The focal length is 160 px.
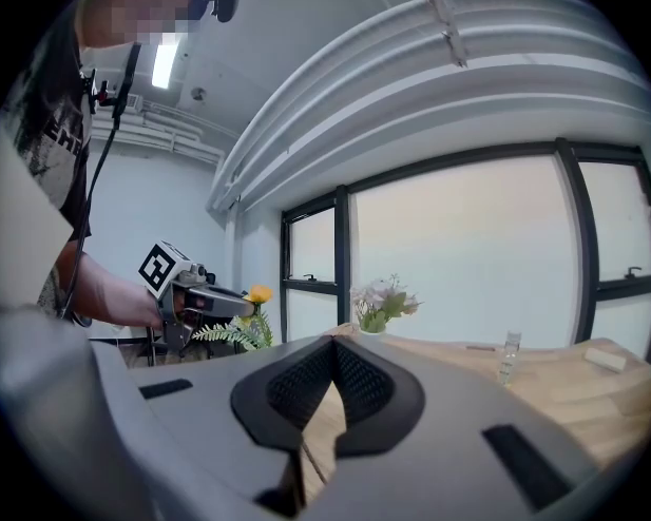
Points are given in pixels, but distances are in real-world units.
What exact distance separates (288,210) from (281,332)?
1.47m

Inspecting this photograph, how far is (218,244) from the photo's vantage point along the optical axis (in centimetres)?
209.5

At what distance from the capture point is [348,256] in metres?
1.26

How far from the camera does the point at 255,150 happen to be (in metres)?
1.20

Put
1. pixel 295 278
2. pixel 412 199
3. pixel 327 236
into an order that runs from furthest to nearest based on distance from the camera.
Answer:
pixel 295 278
pixel 327 236
pixel 412 199

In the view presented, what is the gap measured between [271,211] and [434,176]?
1.64m

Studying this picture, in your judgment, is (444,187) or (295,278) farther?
(295,278)

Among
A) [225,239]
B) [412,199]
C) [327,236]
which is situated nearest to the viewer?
[412,199]

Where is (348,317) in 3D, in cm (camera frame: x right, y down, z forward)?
(18.1, 45.3, 120.1)

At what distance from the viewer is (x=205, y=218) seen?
197.9 centimetres

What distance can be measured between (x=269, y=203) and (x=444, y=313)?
1817 millimetres

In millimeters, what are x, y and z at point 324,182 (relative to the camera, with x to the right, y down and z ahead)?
(-11, -629, 1217)

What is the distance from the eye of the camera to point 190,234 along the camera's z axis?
72.25 inches

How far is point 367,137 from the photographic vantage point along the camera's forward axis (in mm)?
821

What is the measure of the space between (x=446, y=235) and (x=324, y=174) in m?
0.92

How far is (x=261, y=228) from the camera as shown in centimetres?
170.1

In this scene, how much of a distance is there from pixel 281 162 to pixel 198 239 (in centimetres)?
165.1

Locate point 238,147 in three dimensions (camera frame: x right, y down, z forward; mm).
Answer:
(-657, -856, 974)

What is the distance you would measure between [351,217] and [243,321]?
3.980ft

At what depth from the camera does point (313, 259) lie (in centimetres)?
156.8

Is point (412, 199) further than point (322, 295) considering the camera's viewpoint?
No

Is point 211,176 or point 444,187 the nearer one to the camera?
point 444,187

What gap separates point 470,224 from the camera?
703 millimetres
